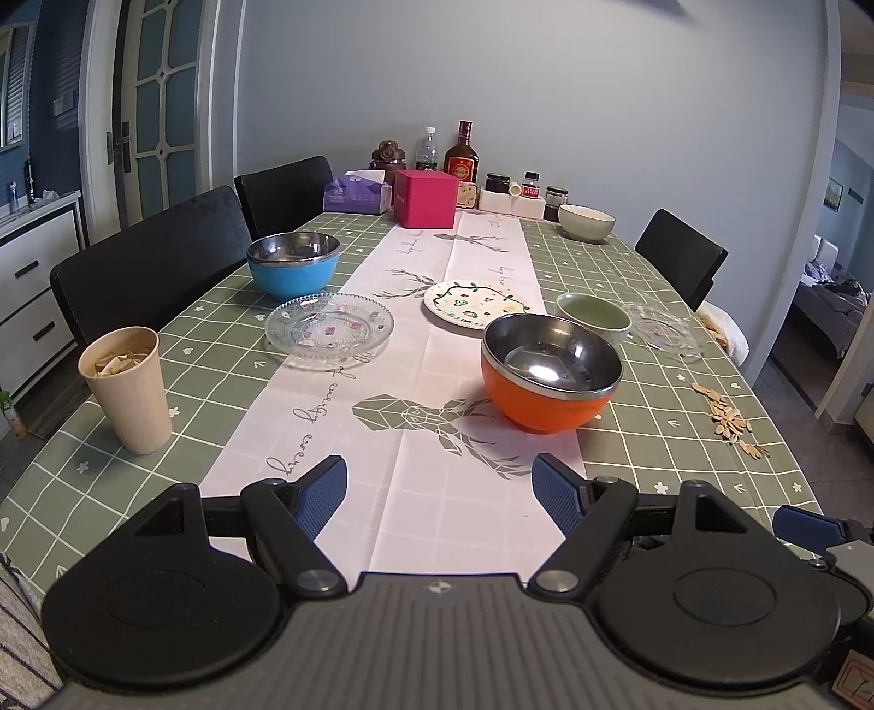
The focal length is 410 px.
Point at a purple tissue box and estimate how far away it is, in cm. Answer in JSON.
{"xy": [350, 193], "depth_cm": 92.2}
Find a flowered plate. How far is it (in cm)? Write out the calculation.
Pixel: (326, 331)
Endpoints: (269, 340), (393, 318)
Span in the image = sqrt((393 - 269)^2 + (340 - 318)^2) = 126 px
Physical span ≈ 14.7 cm
Distance = focal length * physical span / span in the image = 410 * 14.7 / 126 = 47.8 cm
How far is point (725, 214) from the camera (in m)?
1.077
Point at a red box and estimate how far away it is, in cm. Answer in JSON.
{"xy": [426, 195], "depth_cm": 83.6}
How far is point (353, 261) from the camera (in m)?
0.672
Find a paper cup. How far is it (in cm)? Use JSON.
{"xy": [131, 397], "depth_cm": 24.3}
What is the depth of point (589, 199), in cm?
113.3
